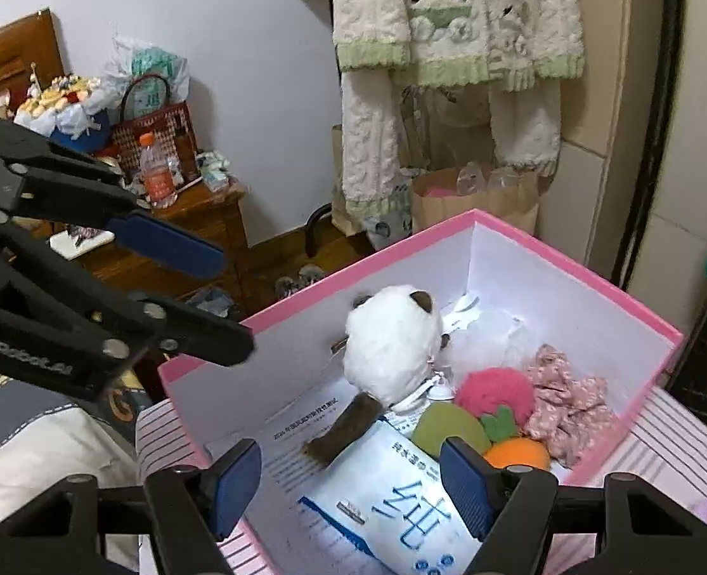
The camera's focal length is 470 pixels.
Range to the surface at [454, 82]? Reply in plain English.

The camera is separated from the surface at [454, 82] by 81.6 cm.

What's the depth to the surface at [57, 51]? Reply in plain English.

Judging by eye, the surface at [57, 51] is 90.6 cm from the camera.

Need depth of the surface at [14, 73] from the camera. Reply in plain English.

Judging by eye, the surface at [14, 73] is 86.2 cm from the camera.

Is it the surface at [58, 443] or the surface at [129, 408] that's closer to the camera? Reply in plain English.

Of the surface at [58, 443] and the surface at [129, 408], the shallower in depth is the surface at [58, 443].

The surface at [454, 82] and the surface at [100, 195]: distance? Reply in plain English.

A string stretched from the surface at [454, 82] to the surface at [100, 195] would measure 78.7 cm.

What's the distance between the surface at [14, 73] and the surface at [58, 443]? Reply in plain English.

In the real scene, the surface at [14, 73] and the surface at [58, 443] are separated by 91.2 cm, point to point.

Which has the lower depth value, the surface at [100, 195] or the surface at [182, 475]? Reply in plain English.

Comparing the surface at [100, 195] with the surface at [182, 475], the nearer to the camera is the surface at [182, 475].

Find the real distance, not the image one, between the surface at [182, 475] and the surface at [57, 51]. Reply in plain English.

The surface at [182, 475] and the surface at [57, 51] are 125.4 cm apart.

